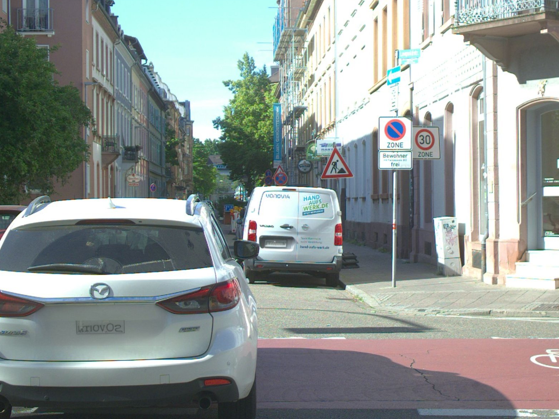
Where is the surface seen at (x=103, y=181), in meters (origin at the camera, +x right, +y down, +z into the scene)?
(-8.88, -1.39, 61.94)

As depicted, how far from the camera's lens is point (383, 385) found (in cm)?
966

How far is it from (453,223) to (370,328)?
9.70 metres

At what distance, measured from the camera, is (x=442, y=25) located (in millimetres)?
27188

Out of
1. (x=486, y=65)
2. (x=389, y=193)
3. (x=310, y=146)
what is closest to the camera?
(x=486, y=65)

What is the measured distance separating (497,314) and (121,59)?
199 feet

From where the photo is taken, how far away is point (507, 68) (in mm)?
20678

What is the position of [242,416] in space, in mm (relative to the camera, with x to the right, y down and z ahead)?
(-210, 1159, 6929)

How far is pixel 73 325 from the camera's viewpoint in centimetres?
667

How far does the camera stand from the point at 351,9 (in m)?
49.4

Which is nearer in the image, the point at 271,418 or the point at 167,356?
the point at 167,356

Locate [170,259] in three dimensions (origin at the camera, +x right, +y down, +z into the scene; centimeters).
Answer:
(-64, 29, 716)

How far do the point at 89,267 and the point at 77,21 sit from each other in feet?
173

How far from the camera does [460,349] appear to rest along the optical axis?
11.9 meters

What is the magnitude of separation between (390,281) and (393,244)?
13125 millimetres

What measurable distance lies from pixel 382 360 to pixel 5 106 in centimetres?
2500

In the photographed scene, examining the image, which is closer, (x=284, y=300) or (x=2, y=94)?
(x=284, y=300)

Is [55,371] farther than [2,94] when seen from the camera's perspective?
No

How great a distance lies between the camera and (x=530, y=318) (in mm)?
16501

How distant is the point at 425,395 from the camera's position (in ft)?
30.0

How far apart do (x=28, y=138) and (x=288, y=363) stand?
23.3 metres

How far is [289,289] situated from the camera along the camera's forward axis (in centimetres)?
2207

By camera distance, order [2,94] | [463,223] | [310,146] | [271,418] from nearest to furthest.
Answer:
[271,418], [463,223], [2,94], [310,146]
